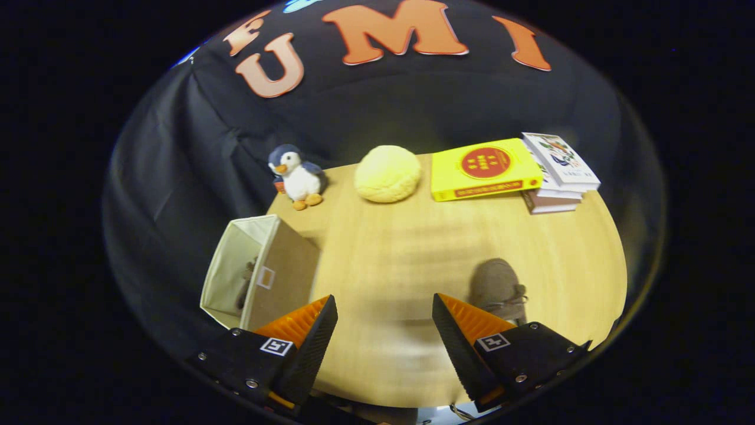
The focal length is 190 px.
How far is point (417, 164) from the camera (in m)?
0.432
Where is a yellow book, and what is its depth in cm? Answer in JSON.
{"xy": [483, 169], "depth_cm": 39.6}
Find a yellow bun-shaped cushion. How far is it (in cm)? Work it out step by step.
Location: (386, 176)
Edges: (355, 174), (420, 174)
Span in the image = 420 - 355 = 65 px
Real span ≈ 15.1 cm
Distance = focal length * real span / span in the image = 190 * 15.1 / 65 = 44.1 cm
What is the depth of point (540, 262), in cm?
28.6
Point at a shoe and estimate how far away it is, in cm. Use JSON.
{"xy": [499, 297], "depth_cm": 22.4}
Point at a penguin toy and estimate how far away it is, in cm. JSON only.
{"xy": [302, 175], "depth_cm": 51.6}
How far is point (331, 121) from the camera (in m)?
0.593
